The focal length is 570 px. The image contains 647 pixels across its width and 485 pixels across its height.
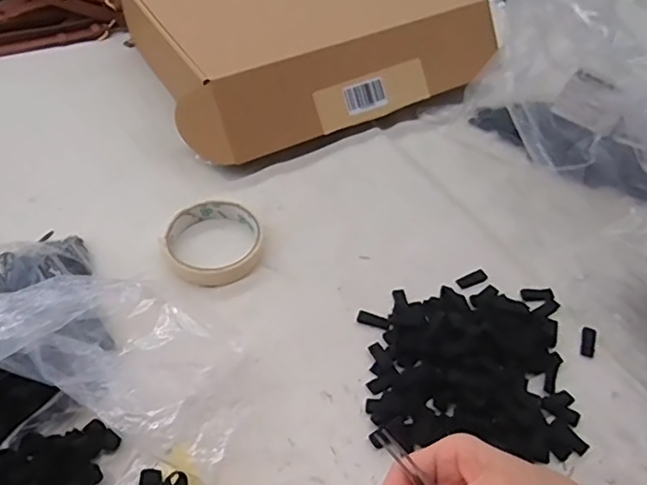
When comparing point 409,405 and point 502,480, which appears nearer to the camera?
point 502,480

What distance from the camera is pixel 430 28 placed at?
64.9 cm

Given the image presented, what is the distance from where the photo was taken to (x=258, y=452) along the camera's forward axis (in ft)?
1.239

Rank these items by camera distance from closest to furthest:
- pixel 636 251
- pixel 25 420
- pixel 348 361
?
pixel 25 420 < pixel 348 361 < pixel 636 251

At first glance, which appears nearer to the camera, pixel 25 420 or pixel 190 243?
pixel 25 420

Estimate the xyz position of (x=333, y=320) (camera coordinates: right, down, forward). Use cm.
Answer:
(0.7, 6.3, 45.6)

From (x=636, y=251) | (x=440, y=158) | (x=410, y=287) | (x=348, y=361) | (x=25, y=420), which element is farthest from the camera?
(x=440, y=158)

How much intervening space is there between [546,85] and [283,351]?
1.203 feet

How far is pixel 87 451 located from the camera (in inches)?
14.34

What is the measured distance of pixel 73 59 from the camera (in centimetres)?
70.1

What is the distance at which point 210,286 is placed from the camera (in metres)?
0.475

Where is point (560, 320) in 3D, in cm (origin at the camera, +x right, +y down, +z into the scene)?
(19.4, 6.4, 47.5)

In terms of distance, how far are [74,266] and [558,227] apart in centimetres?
44.1

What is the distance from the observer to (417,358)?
423mm

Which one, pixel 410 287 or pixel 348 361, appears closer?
pixel 348 361

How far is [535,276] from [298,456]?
0.263 metres

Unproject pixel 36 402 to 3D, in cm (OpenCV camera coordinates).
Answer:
(-19.2, 10.7, 37.4)

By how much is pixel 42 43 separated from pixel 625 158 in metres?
0.705

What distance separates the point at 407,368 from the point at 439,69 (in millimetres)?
389

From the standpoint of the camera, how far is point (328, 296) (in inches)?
18.54

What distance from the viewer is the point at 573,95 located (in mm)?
570

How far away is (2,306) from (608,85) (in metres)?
0.555

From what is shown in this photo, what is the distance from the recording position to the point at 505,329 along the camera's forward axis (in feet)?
1.429
